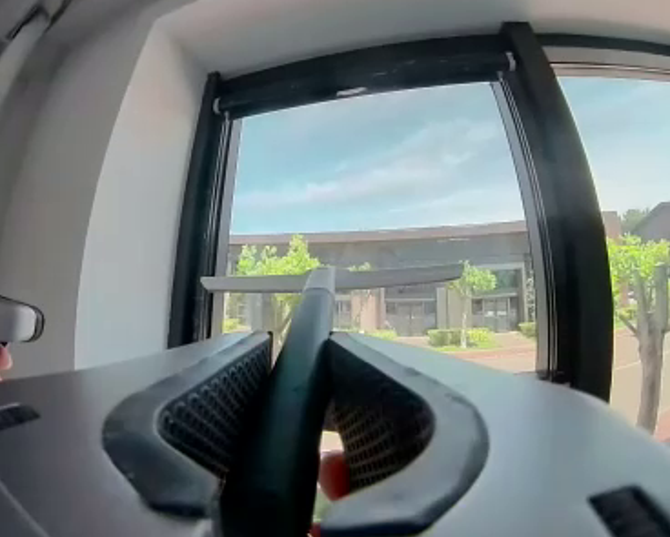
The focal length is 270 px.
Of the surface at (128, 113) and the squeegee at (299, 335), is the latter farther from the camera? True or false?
False

